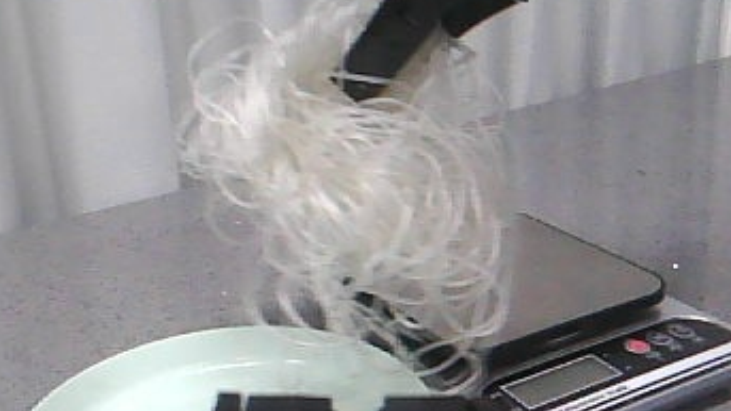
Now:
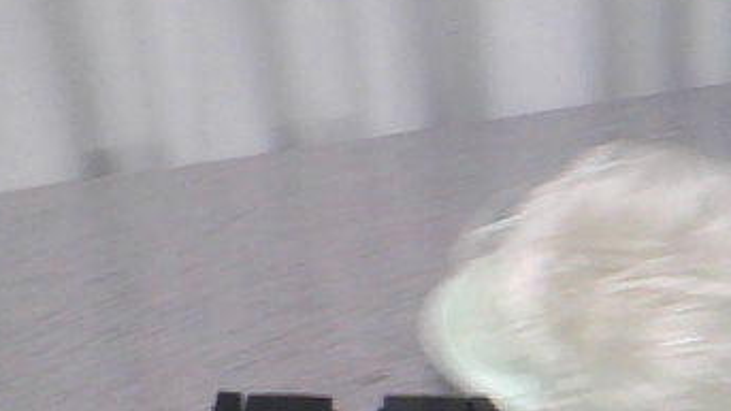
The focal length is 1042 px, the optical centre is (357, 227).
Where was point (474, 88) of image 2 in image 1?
[53, 184]
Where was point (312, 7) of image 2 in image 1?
out of view
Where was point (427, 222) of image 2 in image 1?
[10, 340]
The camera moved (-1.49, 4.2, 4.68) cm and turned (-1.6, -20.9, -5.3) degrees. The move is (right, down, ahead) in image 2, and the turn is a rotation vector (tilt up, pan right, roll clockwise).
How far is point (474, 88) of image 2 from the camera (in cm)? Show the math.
Same point in image 1: (53, 184)
Lens distortion: small
With the camera's turn undone = (53, 184) rotated by (1.6, 20.9, 5.3) degrees = (447, 147)
Parallax in y = 147 - 88 = 59 px
Pixels from centre = 147 - 227 = -80 px
Depth = (focal length * move down - pixels from centre * move ahead) / parallax = (1042 * 4.2 - (-80) * 4.68) / 59 = (4376.4 - (-374.4)) / 59 = 4750.8 / 59 = 80.5 cm
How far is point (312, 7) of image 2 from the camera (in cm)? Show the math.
Same point in image 1: out of view, so can't triangulate
Depth: about 74.7 cm
